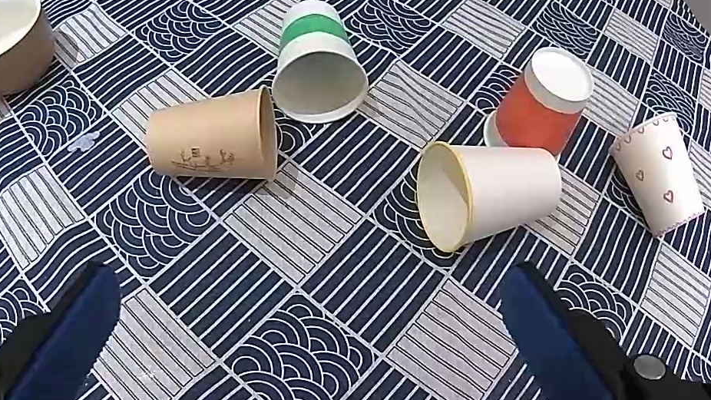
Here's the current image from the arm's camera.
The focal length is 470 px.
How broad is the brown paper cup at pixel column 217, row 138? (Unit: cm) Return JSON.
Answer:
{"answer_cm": 5.4}
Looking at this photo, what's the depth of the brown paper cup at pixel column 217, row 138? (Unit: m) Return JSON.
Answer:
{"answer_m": 0.309}
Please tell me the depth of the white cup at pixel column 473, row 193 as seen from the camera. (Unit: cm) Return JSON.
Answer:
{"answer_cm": 27.2}
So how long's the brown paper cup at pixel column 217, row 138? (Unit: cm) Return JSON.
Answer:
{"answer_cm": 9.8}
